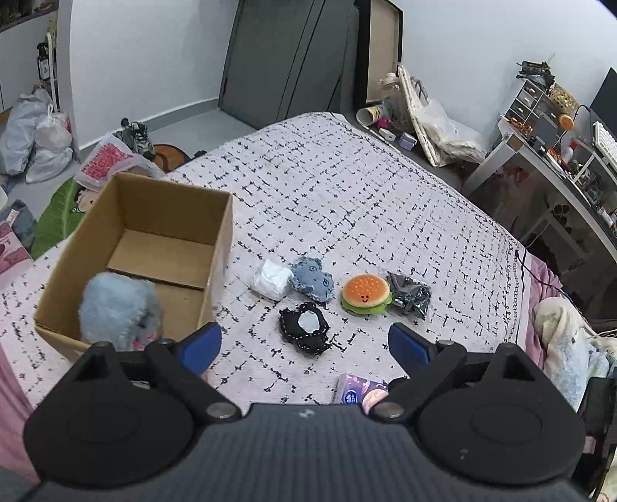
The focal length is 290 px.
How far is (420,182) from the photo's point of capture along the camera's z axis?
60.8cm

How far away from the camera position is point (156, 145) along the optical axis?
44.60 inches

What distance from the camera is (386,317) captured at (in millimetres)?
351

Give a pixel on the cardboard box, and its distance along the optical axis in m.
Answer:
(154,247), 0.321 m

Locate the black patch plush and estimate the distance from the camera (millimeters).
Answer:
(305, 326), 303 millimeters

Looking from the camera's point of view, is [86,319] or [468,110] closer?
[86,319]

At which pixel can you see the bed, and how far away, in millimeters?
(347, 185), 516 millimeters

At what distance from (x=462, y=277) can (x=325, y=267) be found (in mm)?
253

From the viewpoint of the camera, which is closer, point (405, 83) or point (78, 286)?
point (78, 286)

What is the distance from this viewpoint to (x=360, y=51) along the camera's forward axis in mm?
677

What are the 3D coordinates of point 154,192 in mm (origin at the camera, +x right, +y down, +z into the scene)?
(-170, -73, 285)

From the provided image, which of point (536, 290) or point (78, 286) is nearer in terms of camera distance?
point (78, 286)

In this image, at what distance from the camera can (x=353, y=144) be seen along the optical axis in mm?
627

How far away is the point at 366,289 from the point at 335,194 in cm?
20.5

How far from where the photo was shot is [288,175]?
1.576 ft

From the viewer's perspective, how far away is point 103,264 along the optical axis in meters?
0.273

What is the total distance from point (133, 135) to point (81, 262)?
1.058 m

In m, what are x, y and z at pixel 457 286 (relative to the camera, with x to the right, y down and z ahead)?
(0.243, 0.046, 0.413)

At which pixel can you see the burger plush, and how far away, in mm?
[366,295], 328 mm

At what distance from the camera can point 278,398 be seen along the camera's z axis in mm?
257

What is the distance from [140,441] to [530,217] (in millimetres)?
1139
